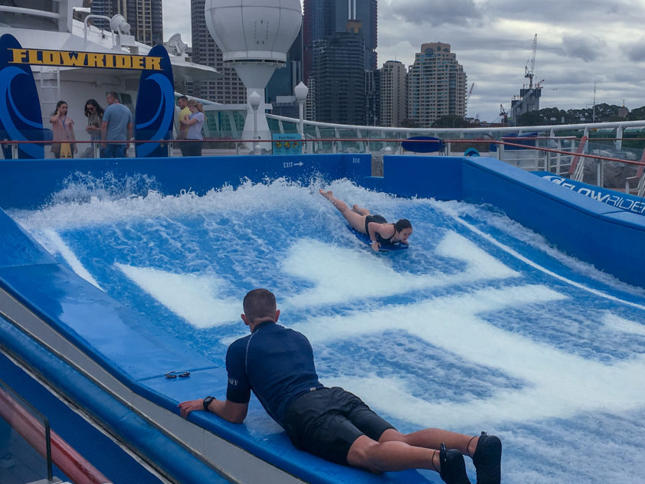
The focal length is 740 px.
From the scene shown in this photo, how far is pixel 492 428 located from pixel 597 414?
33.9 inches

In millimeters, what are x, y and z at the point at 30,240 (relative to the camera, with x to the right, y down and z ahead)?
(-2712, -18, 6989)

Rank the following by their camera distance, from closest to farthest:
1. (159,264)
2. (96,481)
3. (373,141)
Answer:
(96,481)
(159,264)
(373,141)

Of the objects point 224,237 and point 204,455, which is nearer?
point 204,455

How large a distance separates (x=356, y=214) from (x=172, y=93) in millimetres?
4560

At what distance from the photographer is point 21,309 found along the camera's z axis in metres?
5.58

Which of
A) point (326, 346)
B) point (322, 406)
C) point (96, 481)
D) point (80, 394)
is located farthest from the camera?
point (326, 346)

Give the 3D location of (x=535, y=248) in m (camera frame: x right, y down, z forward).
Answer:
(2.93, 0.09, 10.13)

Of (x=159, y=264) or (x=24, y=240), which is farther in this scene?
(x=159, y=264)

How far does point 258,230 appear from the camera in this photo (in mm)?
9840

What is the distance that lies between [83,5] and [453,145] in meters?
15.2

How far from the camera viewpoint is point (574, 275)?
30.7ft

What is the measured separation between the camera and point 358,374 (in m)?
5.86

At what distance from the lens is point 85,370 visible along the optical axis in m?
4.81

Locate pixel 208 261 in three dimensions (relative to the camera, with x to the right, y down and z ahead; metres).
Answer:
(-1.31, 0.23, 8.63)

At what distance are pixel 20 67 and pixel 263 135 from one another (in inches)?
369

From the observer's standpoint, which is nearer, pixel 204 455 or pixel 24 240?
pixel 204 455

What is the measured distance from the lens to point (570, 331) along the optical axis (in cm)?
711

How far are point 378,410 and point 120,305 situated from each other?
6.85 feet

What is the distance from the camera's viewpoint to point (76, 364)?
192 inches

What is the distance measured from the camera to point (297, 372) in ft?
11.3

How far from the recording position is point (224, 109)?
26.9 m

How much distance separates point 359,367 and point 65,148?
670 cm
